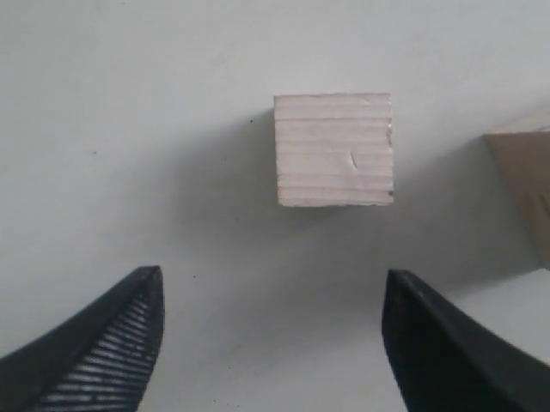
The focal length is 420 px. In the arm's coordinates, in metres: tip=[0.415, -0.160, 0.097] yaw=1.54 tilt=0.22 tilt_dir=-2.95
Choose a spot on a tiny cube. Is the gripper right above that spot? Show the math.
Tiny cube: at (333, 137)
Going straight down, the gripper lands at: (286, 214)
Error right in the picture ≈ 0.021 m
Error up in the picture ≈ 0.044 m
Picture right, in the arm's axes = (cos(yaw), sin(yaw)) = (cos(1.54), sin(1.54)) = (0.031, 1.000)
Picture up, in the arm's axes = (-sin(yaw), cos(yaw)) = (-1.000, 0.031)
Move = error right · picture right + error up · picture up = 0.021 · (0.031, 1.000) + 0.044 · (-1.000, 0.031) = (-0.043, 0.022) m
New position = tip + move = (0.415, -0.160) + (-0.043, 0.022) = (0.372, -0.138) m
Length of the move = √((-0.043)² + 0.022²) = 0.048 m
Lined up (within 0.02 m)? 0.048 ≥ 0.02, so no
